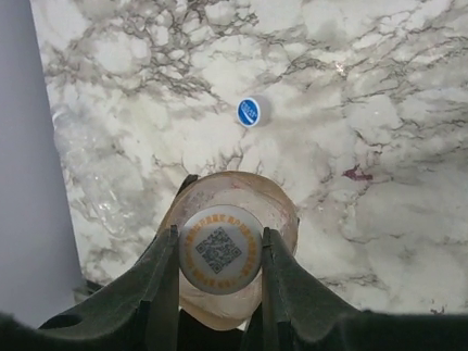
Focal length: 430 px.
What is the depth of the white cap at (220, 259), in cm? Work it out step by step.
Physical span ≈ 2.9 cm
Edge pixels: (220, 205), (220, 293)
Span in the image = 293 - 205 = 88 px
Depth = focal length × physical span / span in the image = 430 × 2.9 / 88 = 14.2 cm
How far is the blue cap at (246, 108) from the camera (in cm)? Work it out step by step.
Physical span ≈ 2.6 cm
Edge pixels: (242, 99), (254, 124)
Span in the image = √((254 - 242)² + (124 - 99)²) = 28 px
Depth = focal length × physical span / span in the image = 430 × 2.6 / 28 = 39.9 cm
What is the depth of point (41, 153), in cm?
71.6
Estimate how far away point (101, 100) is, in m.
0.588
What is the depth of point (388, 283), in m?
0.373
